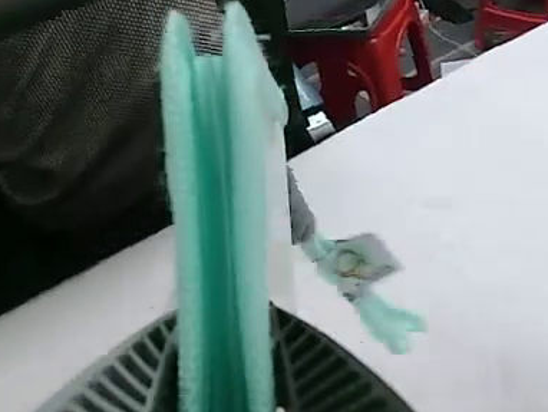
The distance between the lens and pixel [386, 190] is 47 cm.
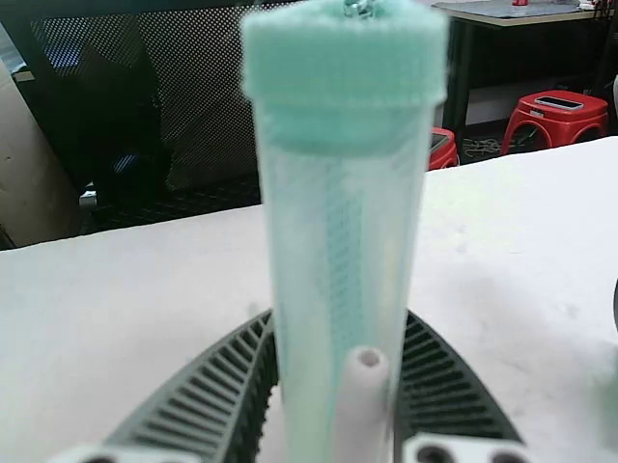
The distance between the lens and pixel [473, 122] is 228 cm.
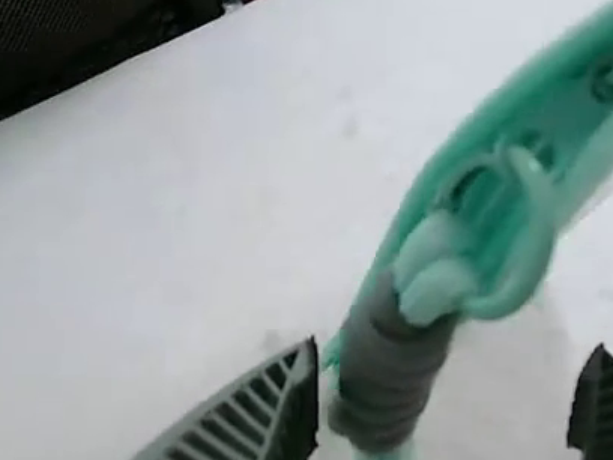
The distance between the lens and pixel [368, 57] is 43 cm.
